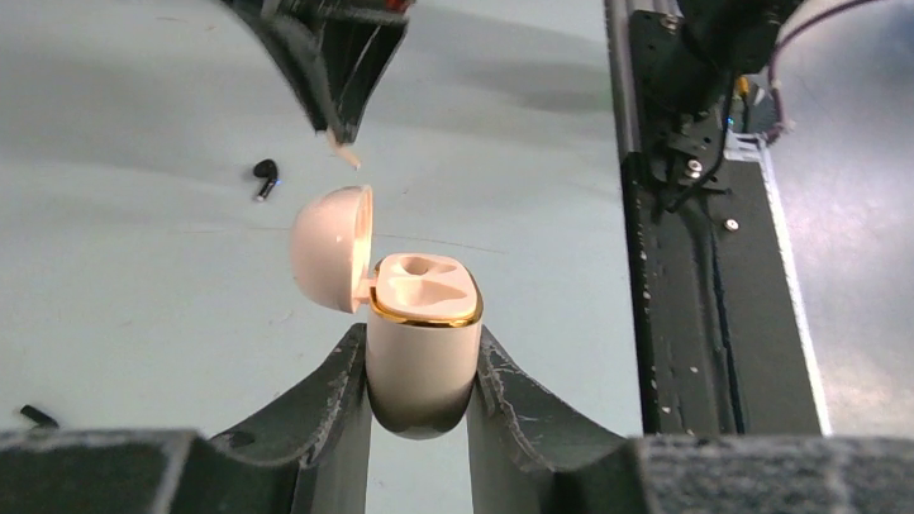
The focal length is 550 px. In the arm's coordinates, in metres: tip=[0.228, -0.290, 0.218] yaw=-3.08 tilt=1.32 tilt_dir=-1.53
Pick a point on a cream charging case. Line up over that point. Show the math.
Cream charging case: at (417, 291)
Spot straight below the gripper: (424, 337)
Gap right in the image: about -0.006 m
Gap up in the image: about -0.006 m, after correcting for the viewing angle (in raw pixels, the point is above the landing spot)
Image right, in the arm's axes = (cos(yaw), sin(yaw)) = (cos(-3.08), sin(-3.08)) = (-0.998, -0.062)
Image up, in the arm's axes = (-sin(yaw), cos(yaw)) = (0.062, -0.998)
Move = gap right * image right + gap up * image up = -0.006 * (-0.998, -0.062) + (-0.006) * (0.062, -0.998) = (0.006, 0.006) m
Target = tip + move = (0.228, -0.290) + (0.006, 0.006) = (0.234, -0.284) m
Length of the move = sqrt(0.006^2 + 0.006^2) = 0.008 m
Already lined up (within 0.02 m)? 0.008 < 0.02, so yes
